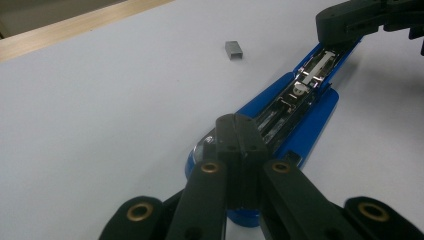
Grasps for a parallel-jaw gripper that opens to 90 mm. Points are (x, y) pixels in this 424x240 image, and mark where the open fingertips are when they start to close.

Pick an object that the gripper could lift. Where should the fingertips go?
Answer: [[216, 53], [249, 51]]

